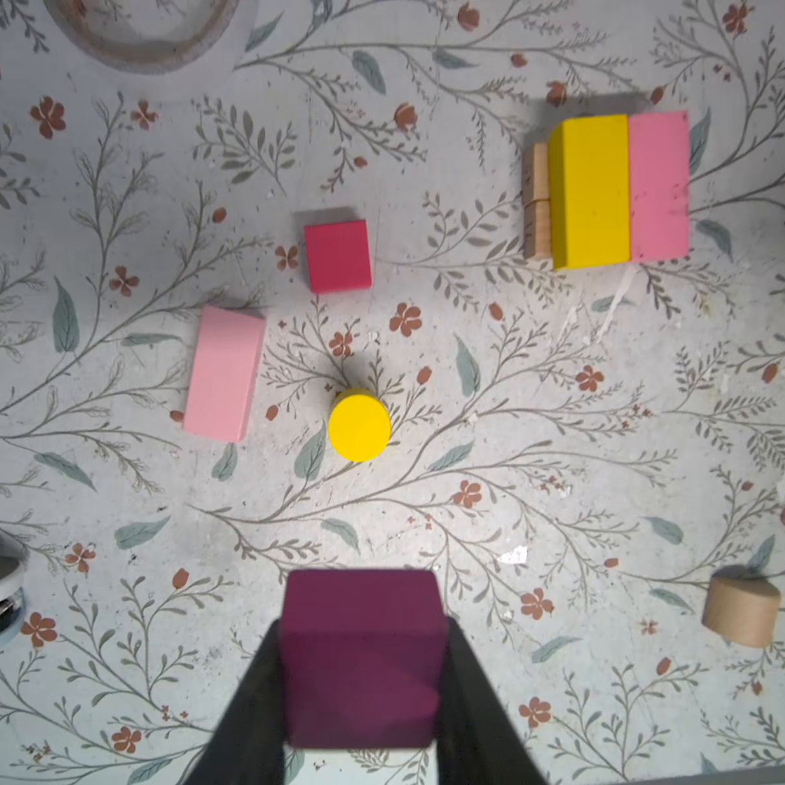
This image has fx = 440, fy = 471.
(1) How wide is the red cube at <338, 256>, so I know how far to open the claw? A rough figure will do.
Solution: 3 cm
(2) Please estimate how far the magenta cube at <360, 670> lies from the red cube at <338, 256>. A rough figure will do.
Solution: 17 cm
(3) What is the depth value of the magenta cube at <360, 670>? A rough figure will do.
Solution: 8 cm
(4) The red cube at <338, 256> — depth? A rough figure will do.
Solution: 21 cm
